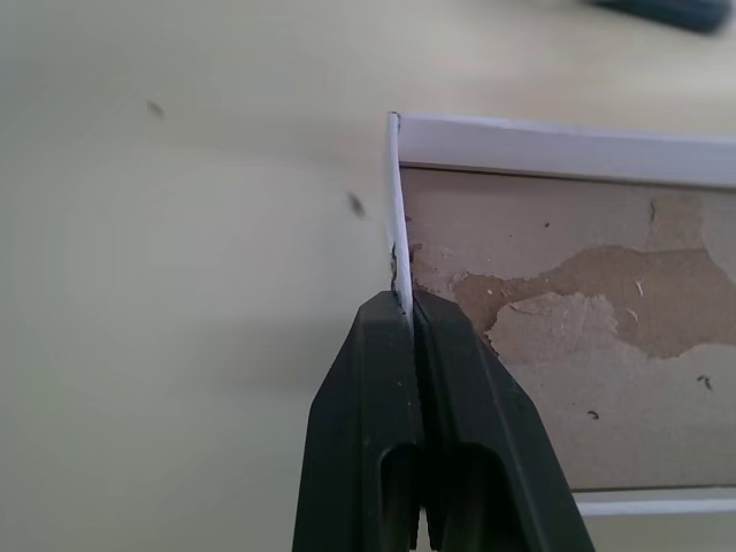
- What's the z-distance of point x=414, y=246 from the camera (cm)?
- 12 cm or so.
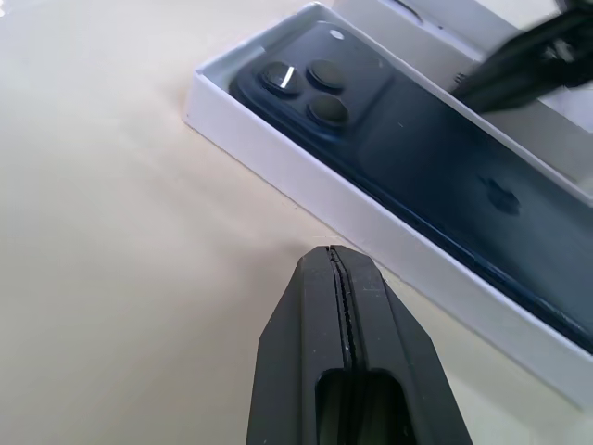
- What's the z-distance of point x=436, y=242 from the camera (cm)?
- 10 cm or so.
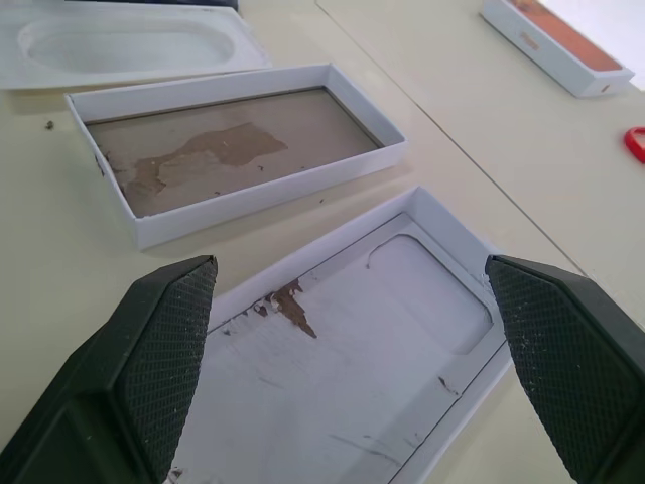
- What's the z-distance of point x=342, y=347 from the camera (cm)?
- 19 cm or so.
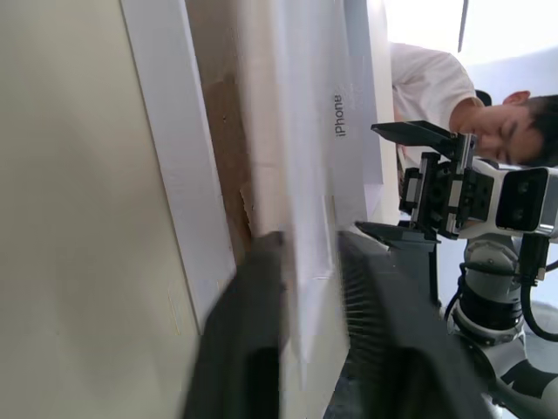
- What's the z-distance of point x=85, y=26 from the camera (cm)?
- 9 cm or so.
